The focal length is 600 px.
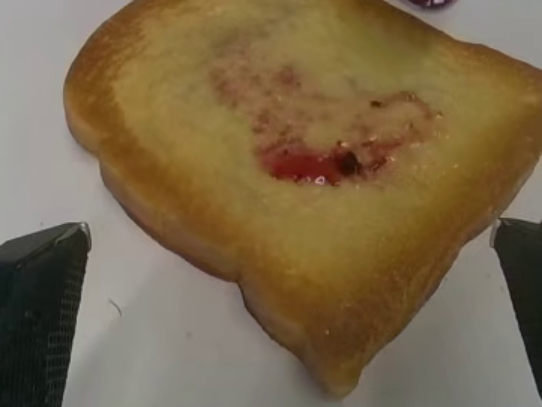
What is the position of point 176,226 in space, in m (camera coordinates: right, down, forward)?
(-0.024, 0.006, 0.154)

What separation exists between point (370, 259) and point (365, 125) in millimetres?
42

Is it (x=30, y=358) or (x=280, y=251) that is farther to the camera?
(x=280, y=251)

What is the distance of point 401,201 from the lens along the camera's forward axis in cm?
15.1

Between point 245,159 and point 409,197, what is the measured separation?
4.4 centimetres

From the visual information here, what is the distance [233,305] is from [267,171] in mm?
37

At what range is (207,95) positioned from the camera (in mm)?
175

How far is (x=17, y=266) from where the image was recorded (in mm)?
74

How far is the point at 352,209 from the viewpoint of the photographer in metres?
0.150

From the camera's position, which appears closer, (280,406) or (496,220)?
(280,406)

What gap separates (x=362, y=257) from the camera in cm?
14.2

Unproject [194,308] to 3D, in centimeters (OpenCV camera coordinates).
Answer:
(-2.1, 2.8, 16.0)

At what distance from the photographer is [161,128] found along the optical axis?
0.168 metres

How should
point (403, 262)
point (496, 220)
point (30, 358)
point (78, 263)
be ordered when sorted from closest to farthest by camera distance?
point (30, 358) < point (78, 263) < point (403, 262) < point (496, 220)

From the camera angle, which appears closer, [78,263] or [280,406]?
[78,263]

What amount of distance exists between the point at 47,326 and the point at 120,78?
0.114 meters

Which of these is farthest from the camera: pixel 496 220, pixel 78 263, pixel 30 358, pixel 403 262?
pixel 496 220

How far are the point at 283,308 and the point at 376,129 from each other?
0.058m

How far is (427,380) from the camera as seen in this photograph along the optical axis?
148 mm

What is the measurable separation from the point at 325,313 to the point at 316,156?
0.045 metres

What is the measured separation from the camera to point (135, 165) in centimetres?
16.2

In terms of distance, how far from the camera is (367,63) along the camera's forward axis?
0.180m

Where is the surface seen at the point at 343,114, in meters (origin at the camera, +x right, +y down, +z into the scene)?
(0.020, -0.025, 0.169)
